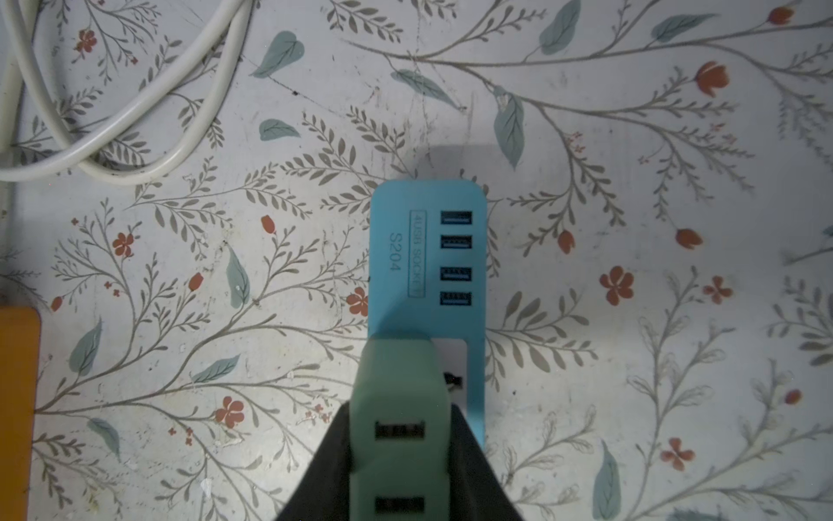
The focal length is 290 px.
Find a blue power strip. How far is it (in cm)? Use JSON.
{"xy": [426, 299], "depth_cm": 12.1}
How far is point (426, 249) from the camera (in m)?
0.12
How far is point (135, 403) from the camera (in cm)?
16.4
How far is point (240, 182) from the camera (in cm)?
16.3
